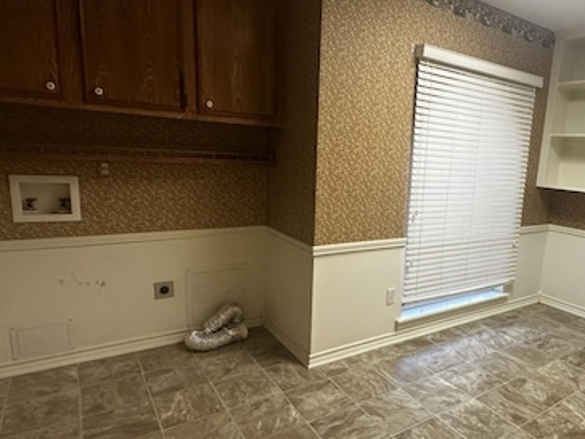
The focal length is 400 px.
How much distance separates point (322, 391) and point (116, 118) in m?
1.97

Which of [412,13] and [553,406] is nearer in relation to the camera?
[553,406]

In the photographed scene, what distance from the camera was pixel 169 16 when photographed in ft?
7.90

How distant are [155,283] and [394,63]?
6.78ft

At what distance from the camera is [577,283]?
315cm

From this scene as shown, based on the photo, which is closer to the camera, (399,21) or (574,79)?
(399,21)

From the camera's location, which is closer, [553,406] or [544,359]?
[553,406]

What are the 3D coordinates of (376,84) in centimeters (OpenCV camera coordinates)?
(53, -82, 241)

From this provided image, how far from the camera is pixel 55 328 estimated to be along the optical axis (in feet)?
8.66

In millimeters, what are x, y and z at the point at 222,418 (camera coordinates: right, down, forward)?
(-319, 999, 2082)

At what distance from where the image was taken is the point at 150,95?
2435mm

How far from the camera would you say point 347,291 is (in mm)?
2562

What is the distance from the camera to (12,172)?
8.12ft

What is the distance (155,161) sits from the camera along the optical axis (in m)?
2.66

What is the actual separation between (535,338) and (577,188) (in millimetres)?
1322

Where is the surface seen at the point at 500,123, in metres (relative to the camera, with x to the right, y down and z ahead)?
(1.65, -0.76, 2.91)

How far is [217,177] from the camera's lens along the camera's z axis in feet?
9.50

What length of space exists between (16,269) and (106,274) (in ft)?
1.34

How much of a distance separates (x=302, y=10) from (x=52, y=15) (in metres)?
1.21

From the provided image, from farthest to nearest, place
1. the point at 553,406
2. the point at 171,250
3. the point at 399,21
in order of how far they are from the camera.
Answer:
the point at 171,250
the point at 399,21
the point at 553,406

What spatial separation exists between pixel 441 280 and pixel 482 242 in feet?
1.72

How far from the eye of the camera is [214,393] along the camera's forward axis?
231 cm

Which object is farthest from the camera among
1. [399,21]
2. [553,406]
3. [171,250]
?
[171,250]
